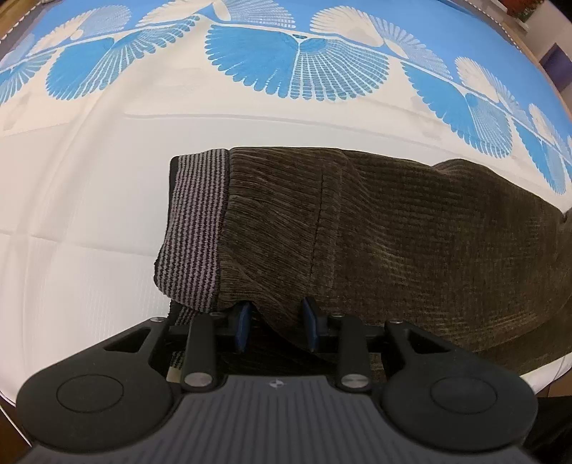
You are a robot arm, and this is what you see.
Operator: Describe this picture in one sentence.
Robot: A black gripper reaches toward a folded dark brown piece of clothing lying on a white surface with a blue fan-shaped pattern.
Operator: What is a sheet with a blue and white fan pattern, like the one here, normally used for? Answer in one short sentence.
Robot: It is normally used to cover a bed.
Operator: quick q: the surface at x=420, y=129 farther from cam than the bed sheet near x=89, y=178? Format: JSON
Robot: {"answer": true}
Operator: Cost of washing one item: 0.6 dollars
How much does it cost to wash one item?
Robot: 0.6 dollars
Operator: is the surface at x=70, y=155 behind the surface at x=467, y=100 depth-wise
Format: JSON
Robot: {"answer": false}
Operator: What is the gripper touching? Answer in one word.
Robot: Fabric
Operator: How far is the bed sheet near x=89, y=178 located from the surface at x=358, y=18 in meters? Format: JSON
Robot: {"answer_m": 0.519}
